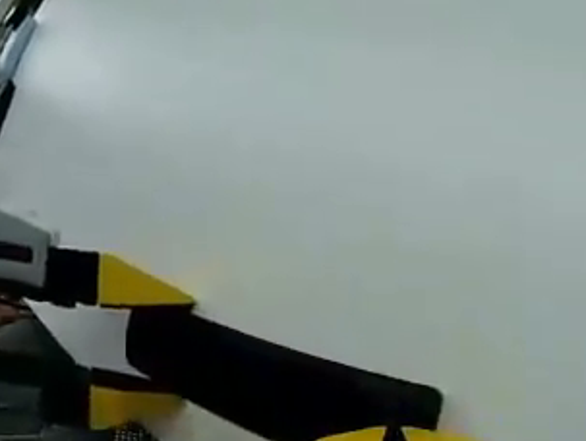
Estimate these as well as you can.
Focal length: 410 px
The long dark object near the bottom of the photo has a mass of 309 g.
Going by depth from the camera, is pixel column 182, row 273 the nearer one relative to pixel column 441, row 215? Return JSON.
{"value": false}
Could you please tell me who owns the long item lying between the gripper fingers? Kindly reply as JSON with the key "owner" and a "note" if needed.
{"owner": null, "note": "The photo can't show who owns it."}
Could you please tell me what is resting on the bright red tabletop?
The surface is pale white, not red.
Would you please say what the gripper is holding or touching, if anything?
The yellow-tipped fingers appear to be touching a long black object.
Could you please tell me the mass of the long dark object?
309 g
